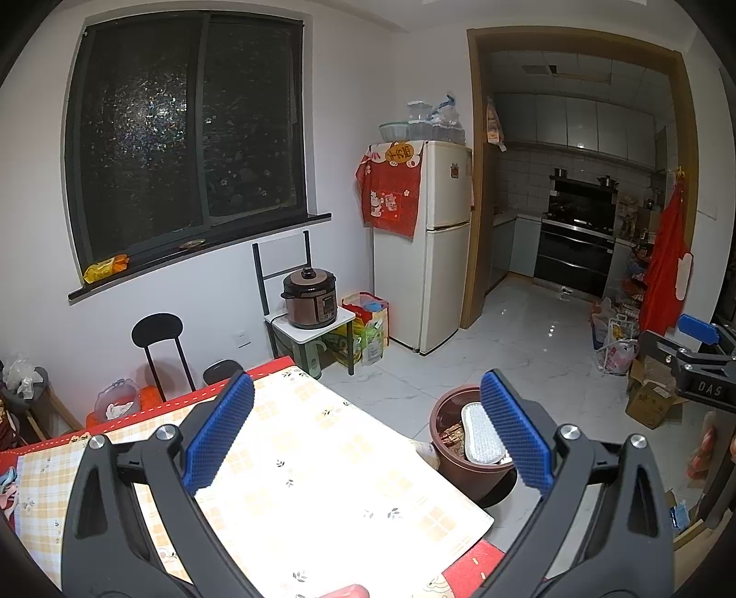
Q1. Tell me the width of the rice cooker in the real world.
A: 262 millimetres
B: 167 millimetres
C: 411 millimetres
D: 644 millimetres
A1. A

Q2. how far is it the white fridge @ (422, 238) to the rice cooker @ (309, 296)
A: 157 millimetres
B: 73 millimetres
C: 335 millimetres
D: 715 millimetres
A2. D

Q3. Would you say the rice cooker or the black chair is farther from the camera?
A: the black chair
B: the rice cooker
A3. B

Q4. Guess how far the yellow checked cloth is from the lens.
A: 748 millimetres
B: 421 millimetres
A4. B

